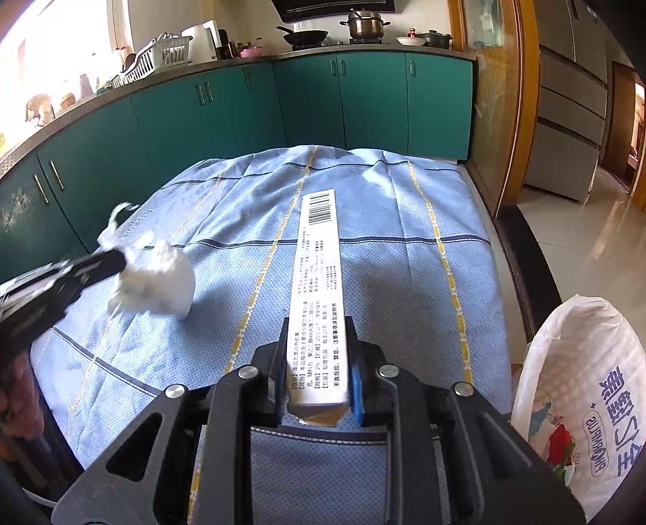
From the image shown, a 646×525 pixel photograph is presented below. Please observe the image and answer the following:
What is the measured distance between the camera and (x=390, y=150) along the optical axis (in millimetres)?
1497

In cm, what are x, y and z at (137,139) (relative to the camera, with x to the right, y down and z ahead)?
(-59.8, -39.9, 57.1)

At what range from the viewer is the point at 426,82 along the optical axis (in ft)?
3.580

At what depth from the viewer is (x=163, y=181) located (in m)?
0.730

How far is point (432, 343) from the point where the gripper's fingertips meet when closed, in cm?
7.6

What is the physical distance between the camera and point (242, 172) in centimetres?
38.0

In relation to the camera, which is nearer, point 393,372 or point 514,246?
point 393,372

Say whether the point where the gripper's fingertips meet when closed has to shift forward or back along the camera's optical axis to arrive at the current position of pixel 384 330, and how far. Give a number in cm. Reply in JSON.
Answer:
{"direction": "forward", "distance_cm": 3.0}

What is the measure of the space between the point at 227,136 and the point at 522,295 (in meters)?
1.420

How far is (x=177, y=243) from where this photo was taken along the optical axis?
10.44 inches

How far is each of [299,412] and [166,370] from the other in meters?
0.129

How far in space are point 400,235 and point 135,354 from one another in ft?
0.867

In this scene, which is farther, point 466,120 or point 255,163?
point 466,120

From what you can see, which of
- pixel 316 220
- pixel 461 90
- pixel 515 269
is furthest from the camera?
pixel 461 90

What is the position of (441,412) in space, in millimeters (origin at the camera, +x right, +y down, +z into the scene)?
(40, 49, 63)

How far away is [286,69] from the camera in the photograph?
1238mm

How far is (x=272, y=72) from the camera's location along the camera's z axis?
1.242 metres

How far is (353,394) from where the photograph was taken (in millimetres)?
79

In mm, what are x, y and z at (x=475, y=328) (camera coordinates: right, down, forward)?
(109, 47, 146)

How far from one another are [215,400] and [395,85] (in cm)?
163.5

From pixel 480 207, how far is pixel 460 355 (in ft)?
4.050

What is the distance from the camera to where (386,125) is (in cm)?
137.8

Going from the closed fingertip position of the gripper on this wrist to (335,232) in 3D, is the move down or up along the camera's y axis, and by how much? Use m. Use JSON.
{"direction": "up", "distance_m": 0.053}

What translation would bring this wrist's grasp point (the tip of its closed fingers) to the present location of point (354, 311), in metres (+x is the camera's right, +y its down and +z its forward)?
(0.023, -0.001, 0.043)

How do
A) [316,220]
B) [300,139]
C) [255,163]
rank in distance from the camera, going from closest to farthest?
[316,220]
[255,163]
[300,139]

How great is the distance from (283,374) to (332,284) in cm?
4.5

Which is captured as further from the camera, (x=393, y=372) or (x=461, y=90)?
(x=461, y=90)
